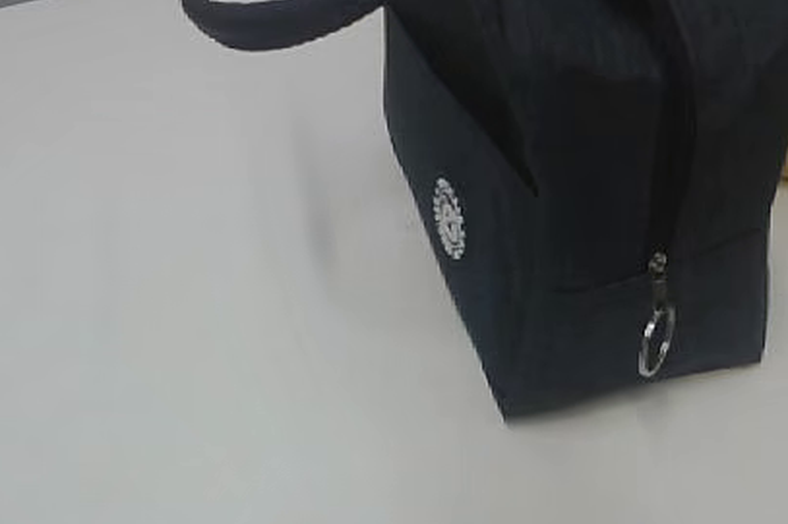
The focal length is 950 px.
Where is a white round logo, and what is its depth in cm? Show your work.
Location: (448, 219)
Edges: (439, 178), (458, 257)
Apparent size = √((458 - 439)² + (257 - 178)²) = 81 px
True size ≈ 3.5 cm
Depth = focal length · true size / apparent size = 950 · 3.5 / 81 = 41.0 cm
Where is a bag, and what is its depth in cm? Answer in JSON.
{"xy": [591, 103], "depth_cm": 29.7}
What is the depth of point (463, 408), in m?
0.42
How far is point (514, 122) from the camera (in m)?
0.31
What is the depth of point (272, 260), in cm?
49.0
